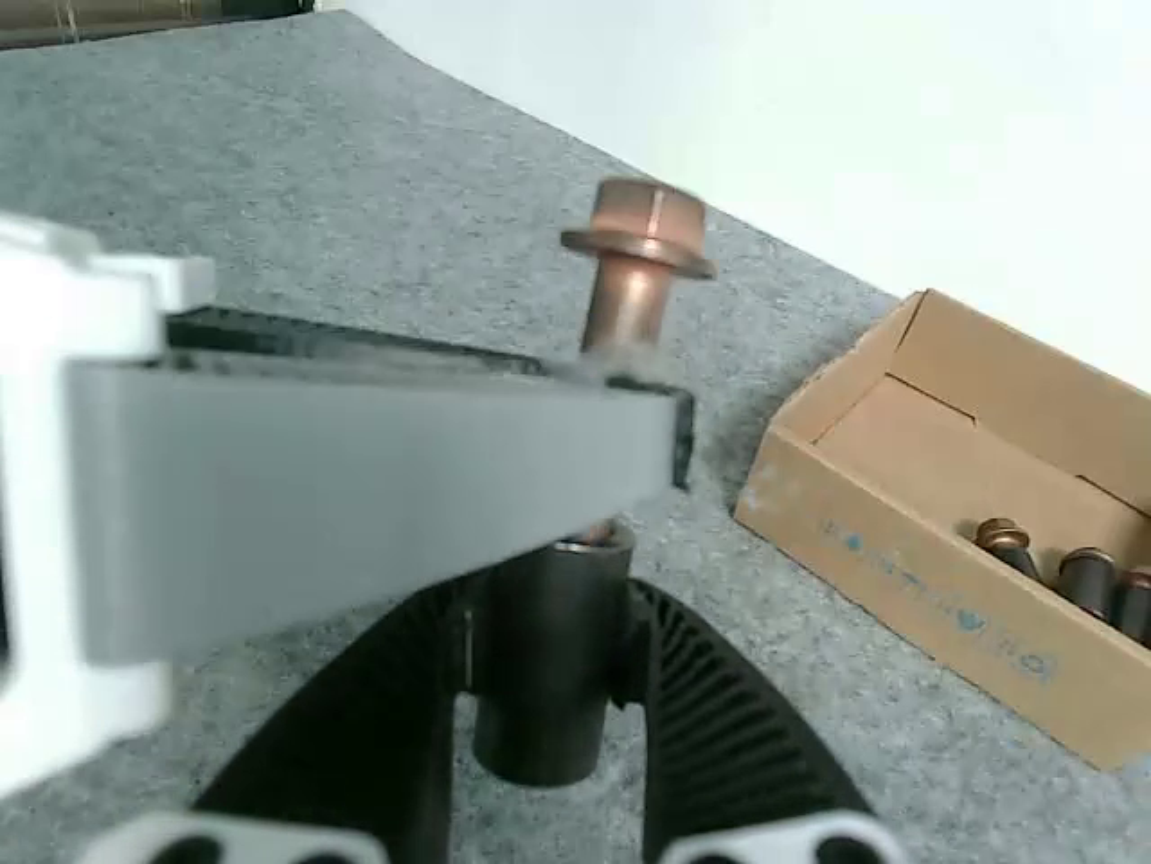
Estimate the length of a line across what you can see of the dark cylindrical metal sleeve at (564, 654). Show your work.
Actual size ≈ 2.0 cm
Edge pixels: (475, 645), (613, 660)
Apparent size = √((613 - 475)² + (660 - 645)²) = 139 px
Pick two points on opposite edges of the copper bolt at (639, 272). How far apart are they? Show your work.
Actual size ≈ 2.1 cm
Edge pixels: (625, 178), (651, 343)
Apparent size = √((651 - 625)² + (343 - 178)²) = 167 px
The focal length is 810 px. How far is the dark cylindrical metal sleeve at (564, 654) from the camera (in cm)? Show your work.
Distance = focal length × actual size / apparent size = 810 × 2.0 / 139 = 11.7 cm
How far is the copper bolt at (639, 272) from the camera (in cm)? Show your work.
Distance = focal length × actual size / apparent size = 810 × 2.1 / 167 = 10.2 cm
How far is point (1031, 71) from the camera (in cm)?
39.1
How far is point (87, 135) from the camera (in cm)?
47.2
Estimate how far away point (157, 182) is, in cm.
44.6
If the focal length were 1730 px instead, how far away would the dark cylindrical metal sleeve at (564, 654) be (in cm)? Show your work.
Distance = focal length × actual size / apparent size = 1730 × 2.0 / 139 = 24.9 cm
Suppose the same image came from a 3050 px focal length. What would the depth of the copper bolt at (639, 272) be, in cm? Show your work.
Distance = focal length × actual size / apparent size = 3050 × 2.1 / 167 = 38.4 cm
